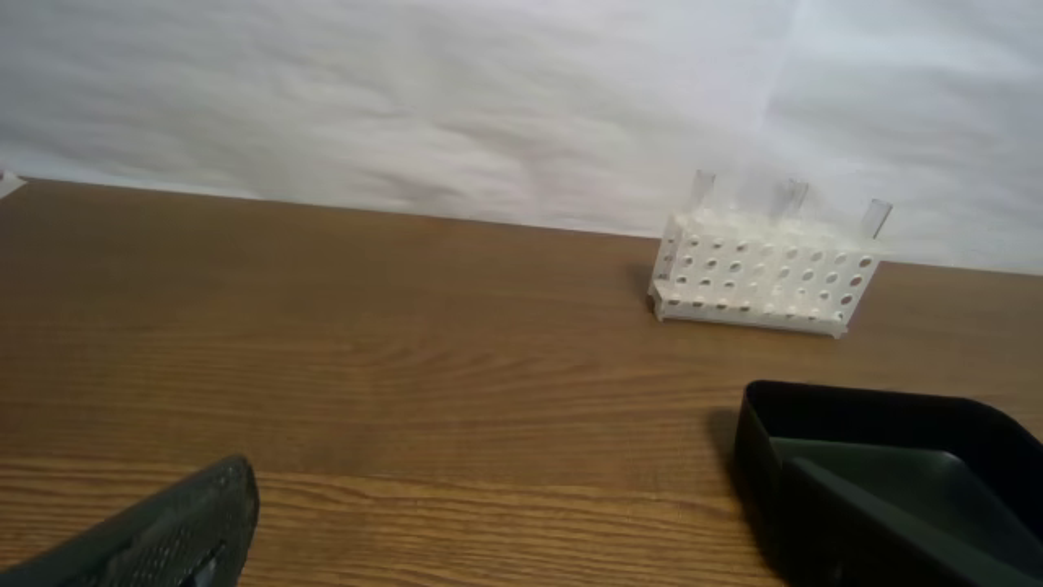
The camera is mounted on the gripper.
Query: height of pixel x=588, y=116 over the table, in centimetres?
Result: approximately 13.4 centimetres
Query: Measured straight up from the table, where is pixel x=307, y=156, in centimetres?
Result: approximately 5.5 centimetres
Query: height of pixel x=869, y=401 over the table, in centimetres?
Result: approximately 4.1 centimetres
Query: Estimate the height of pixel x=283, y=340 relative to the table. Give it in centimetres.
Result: approximately 0.0 centimetres
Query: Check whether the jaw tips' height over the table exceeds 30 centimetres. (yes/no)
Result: no
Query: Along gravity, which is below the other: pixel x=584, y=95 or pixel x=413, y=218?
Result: pixel x=413, y=218
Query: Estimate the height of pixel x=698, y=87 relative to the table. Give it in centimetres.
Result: approximately 17.6 centimetres
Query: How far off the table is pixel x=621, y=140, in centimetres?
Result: approximately 11.1 centimetres
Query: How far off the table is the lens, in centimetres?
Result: approximately 25.2 centimetres
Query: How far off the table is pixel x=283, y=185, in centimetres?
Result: approximately 1.8 centimetres
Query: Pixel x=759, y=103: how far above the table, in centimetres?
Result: approximately 16.7 centimetres
